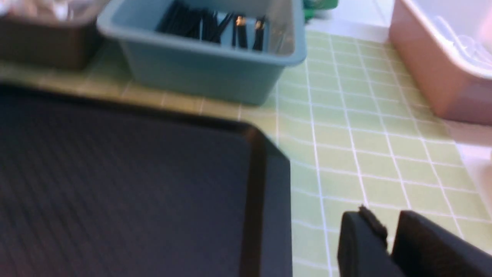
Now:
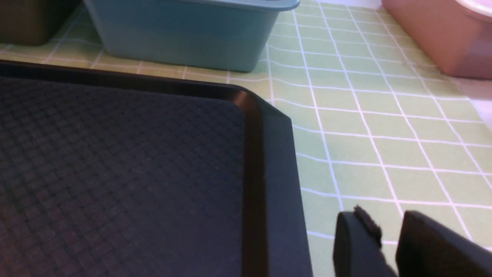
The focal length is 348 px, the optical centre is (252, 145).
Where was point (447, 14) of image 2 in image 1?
[442, 63]
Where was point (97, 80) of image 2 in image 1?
[127, 110]
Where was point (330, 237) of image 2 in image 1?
[313, 265]
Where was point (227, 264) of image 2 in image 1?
out of view
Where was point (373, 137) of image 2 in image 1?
[361, 176]
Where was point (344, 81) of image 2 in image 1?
[343, 119]
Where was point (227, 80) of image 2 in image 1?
[239, 115]
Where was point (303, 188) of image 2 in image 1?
[294, 221]
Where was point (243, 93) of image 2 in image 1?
[252, 130]
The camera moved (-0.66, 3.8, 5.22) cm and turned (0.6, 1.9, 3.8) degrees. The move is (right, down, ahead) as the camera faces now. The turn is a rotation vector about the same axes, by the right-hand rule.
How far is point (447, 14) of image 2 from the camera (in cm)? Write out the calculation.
In image 1: (442, 63)
Lens distortion: small
With the camera's turn undone = (442, 63) rotated by (-0.6, -1.9, -3.8) degrees = (421, 56)
Shift in y = 56 - 14 = 42 px
Pixels from centre = 56 - 145 = -89 px
Depth = (focal length * move down - pixels from centre * move ahead) / shift = (348 * 3.8 - (-89) * 5.22) / 42 = (1322.4 - (-464.58)) / 42 = 1786.98 / 42 = 42.5 cm
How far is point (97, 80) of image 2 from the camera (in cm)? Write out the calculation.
In image 1: (127, 110)
Lens distortion: small
With the camera's turn undone = (127, 110) rotated by (-0.6, -1.9, -3.8) degrees = (112, 122)
Shift in y = 122 - 80 = 42 px
Pixels from centre = 122 - 145 = -23 px
Depth = (focal length * move down - pixels from centre * move ahead) / shift = (348 * 3.8 - (-23) * 5.22) / 42 = (1322.4 - (-120.06)) / 42 = 1442.46 / 42 = 34.3 cm
